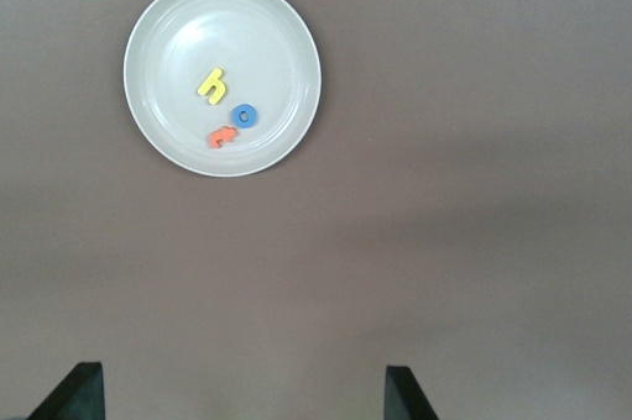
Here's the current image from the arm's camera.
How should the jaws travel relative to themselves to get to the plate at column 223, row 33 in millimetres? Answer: left 44, up 192, forward 346
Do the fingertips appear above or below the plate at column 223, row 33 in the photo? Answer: below
